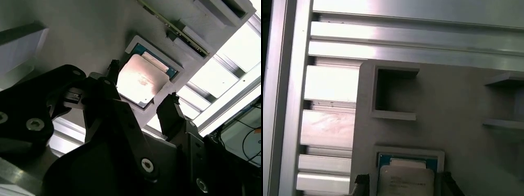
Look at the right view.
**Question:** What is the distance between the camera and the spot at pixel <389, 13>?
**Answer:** 18.8 cm

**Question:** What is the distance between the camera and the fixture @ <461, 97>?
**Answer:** 17.9 cm

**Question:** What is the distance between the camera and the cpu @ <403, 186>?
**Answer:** 16.1 cm

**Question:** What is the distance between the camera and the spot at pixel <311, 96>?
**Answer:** 18.6 cm

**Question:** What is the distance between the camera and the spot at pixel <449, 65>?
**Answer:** 18.1 cm

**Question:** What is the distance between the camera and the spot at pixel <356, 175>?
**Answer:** 17.5 cm

